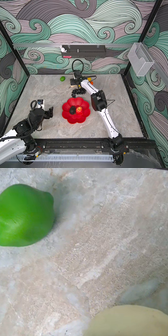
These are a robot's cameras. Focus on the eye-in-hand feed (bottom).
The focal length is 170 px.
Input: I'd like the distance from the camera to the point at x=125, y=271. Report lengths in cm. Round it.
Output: It's roughly 16 centimeters from the lens.
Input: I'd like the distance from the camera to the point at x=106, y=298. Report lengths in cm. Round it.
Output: It's roughly 16 centimeters from the lens.
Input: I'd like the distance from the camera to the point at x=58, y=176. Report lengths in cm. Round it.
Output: It's roughly 24 centimeters from the lens.
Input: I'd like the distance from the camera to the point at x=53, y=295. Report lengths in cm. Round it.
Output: It's roughly 18 centimeters from the lens.
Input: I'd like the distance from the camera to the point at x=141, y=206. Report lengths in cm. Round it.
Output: It's roughly 18 centimeters from the lens.
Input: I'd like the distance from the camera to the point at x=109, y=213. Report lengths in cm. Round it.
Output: It's roughly 19 centimeters from the lens.
